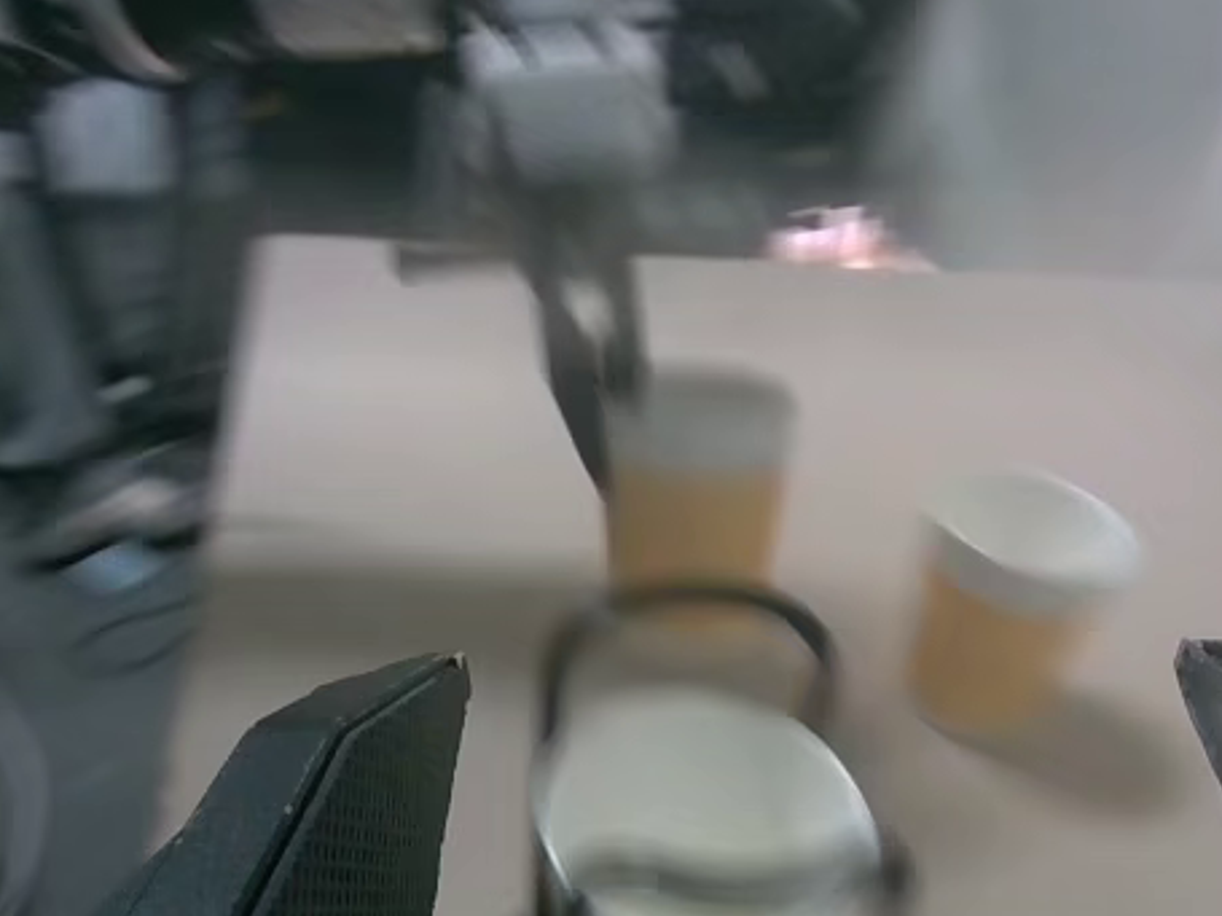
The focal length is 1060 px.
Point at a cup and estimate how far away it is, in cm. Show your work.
Location: (1027, 549)
Edge pixels: (1012, 722), (1040, 474)
Span in pixels = √((1040 - 1012)² + (722 - 474)²) = 250 px
Physical span ≈ 9.5 cm
Depth = focal length · physical span / span in pixels = 1060 · 9.5 / 250 = 40.3 cm
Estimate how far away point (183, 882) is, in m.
0.063
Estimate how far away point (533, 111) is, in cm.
28.9
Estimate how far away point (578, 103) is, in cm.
29.2
